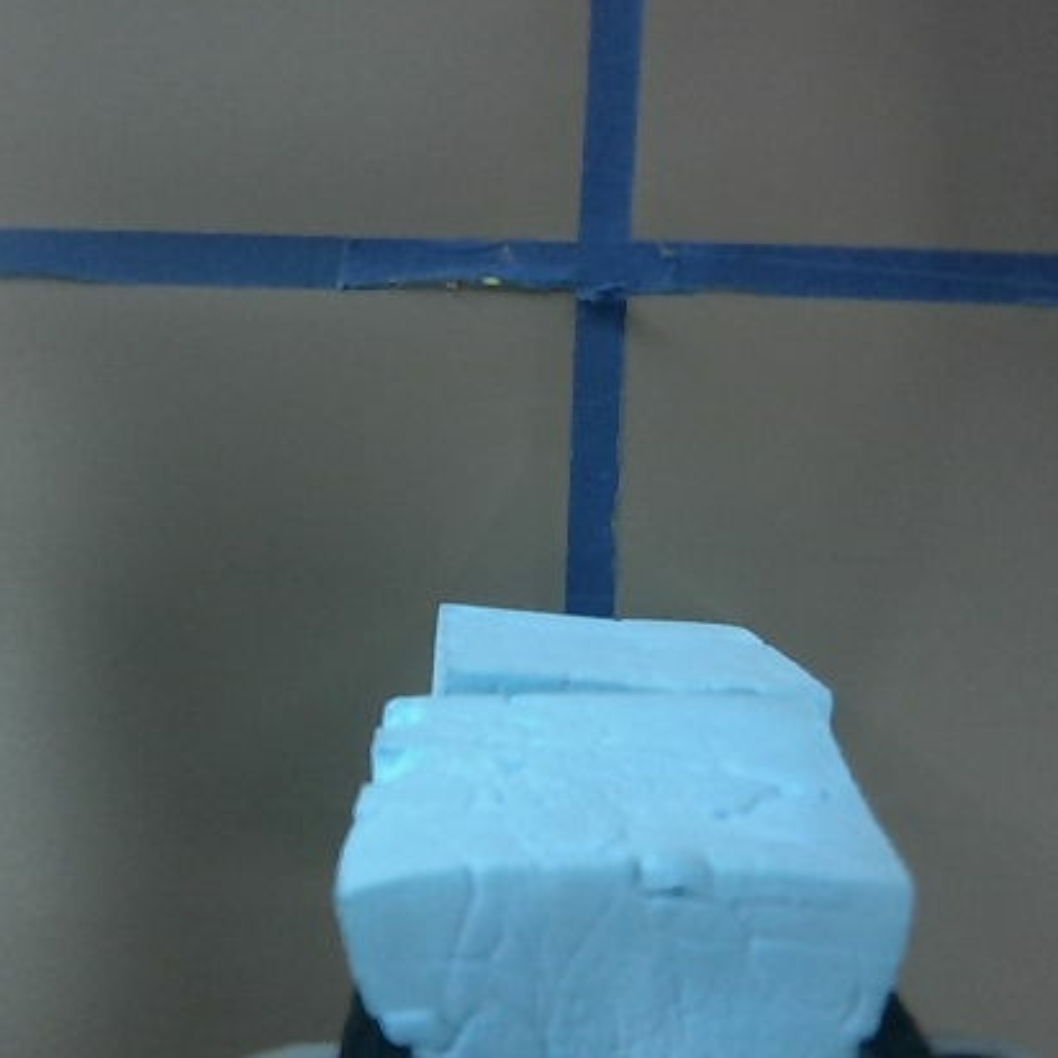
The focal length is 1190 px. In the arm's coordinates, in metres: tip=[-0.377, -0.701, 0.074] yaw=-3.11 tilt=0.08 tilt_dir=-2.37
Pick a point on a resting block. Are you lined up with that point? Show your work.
Resting block: at (625, 907)
Spot straight below the gripper: (607, 978)
Offset right in the picture ≈ -0.001 m
Offset up in the picture ≈ 0.021 m
Picture right, in the arm's axes = (cos(yaw), sin(yaw)) = (cos(-3.11), sin(-3.11)) = (-1.000, -0.032)
Picture up, in the arm's axes = (-sin(yaw), cos(yaw)) = (0.032, -1.000)
Move = offset right × picture right + offset up × picture up = -0.001 × (-1.000, -0.032) + 0.021 × (0.032, -1.000) = (0.002, -0.021) m
Goal = tip + move = (-0.377, -0.701) + (0.002, -0.021) = (-0.375, -0.722) m
Distance to move = √(0.002² + (-0.021)²) = 0.021 m
Lined up (within 0.02 m)? 0.021 ≥ 0.02, so no
